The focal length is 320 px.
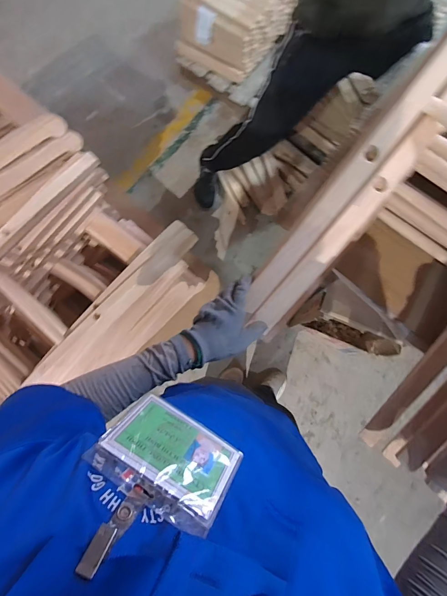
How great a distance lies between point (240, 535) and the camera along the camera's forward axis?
0.226m

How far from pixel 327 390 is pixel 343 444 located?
272mm

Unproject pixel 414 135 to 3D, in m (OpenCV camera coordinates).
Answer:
(0.260, -0.220, 0.434)

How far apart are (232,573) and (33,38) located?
231.4 cm

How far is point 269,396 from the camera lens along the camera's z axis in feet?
4.305

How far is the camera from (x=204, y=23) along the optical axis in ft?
4.757

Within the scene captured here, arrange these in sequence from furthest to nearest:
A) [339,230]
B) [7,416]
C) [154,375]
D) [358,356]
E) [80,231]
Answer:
[358,356]
[80,231]
[339,230]
[154,375]
[7,416]

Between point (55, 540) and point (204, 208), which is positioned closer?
point (55, 540)

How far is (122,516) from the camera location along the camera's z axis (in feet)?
0.653

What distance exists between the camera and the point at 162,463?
0.241 metres

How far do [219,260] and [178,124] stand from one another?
767 millimetres

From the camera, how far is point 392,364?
1.374 meters

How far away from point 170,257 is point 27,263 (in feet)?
1.576

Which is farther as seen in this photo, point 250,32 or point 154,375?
point 250,32

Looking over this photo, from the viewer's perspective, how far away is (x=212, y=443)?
272 mm

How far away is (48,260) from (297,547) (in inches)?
40.80

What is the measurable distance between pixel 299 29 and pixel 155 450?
1073mm

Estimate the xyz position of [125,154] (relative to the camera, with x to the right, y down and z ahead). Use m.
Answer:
(-0.482, -0.705, 1.571)

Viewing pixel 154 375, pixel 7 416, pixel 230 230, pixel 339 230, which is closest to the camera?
pixel 7 416

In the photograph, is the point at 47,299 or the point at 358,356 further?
the point at 358,356

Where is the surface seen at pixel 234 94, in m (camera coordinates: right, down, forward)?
(0.052, -0.993, 1.564)

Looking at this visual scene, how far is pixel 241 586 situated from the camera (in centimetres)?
18.7

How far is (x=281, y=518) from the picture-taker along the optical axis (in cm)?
24.5
